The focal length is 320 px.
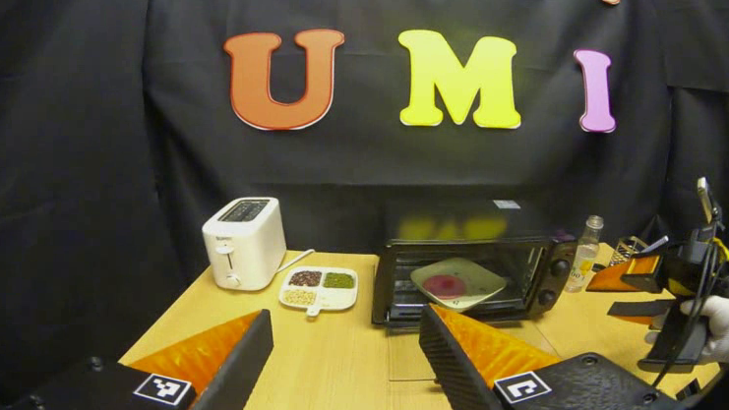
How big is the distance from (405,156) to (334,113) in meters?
0.220

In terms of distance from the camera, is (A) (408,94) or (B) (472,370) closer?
(B) (472,370)

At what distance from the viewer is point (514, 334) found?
45.8 centimetres

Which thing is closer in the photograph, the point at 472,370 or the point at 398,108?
the point at 472,370

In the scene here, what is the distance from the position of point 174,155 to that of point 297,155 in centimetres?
35.6

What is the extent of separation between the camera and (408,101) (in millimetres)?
761

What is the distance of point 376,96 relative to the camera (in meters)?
0.752

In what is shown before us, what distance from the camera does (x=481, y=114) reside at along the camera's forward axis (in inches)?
30.37

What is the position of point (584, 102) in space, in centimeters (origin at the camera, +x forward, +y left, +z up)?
(72.8, -67.1, 33.0)

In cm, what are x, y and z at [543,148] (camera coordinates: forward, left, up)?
(77.9, -51.3, 17.0)

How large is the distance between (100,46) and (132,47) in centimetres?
10.3

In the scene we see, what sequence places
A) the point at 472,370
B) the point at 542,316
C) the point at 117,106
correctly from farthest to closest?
the point at 117,106 > the point at 542,316 > the point at 472,370

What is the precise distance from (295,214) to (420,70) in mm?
544

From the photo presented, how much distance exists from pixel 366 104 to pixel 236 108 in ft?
1.107

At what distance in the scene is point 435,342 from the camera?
12.8cm

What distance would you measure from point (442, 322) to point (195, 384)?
0.104m

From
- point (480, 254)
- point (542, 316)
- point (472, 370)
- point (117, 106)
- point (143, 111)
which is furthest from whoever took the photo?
point (143, 111)

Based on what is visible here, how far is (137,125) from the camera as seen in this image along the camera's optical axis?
2.048ft

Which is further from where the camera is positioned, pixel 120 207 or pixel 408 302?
pixel 120 207

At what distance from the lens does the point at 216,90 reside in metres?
0.700

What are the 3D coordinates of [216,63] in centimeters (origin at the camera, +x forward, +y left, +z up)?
(68.4, 38.9, 42.0)

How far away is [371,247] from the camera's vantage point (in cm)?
84.7

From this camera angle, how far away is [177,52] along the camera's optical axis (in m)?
0.628
